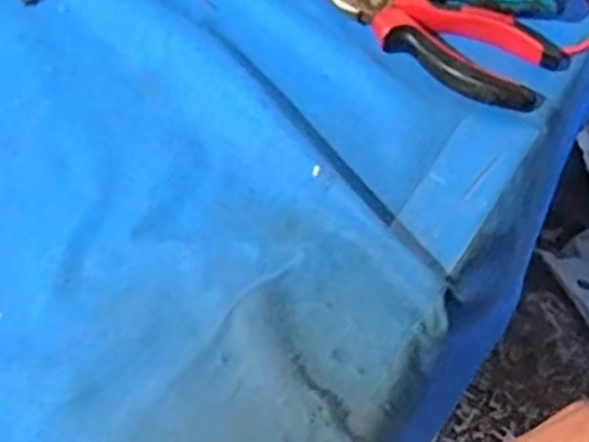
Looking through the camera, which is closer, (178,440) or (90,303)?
(178,440)

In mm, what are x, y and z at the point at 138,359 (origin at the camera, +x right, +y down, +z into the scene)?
(-78, 70, 401)

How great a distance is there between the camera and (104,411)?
1.277 feet

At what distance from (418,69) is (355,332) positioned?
170 millimetres

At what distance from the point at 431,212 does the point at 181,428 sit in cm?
17.4

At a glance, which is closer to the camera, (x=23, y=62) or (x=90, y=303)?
(x=90, y=303)

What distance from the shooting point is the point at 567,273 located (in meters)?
0.97

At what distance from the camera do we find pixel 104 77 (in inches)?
19.22

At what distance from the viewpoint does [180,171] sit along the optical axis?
45.3cm

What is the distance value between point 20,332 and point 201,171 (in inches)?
5.00

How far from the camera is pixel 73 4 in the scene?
51.4 cm

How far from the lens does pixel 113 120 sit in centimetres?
47.3

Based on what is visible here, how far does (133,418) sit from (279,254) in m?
0.11

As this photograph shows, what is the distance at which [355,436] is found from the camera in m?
0.37

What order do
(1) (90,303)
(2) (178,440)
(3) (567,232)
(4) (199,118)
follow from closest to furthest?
1. (2) (178,440)
2. (1) (90,303)
3. (4) (199,118)
4. (3) (567,232)

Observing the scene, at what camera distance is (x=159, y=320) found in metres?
0.41

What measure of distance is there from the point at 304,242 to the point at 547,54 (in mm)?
185

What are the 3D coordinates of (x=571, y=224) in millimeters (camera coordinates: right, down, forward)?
(399, 5, 1103)

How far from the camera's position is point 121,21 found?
1.647ft

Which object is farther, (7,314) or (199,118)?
(199,118)

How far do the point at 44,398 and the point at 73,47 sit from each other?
21.8 centimetres

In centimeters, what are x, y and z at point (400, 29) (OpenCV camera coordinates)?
(6.4, -11.3, 47.4)

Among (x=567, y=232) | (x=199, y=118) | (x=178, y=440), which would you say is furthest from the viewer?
(x=567, y=232)
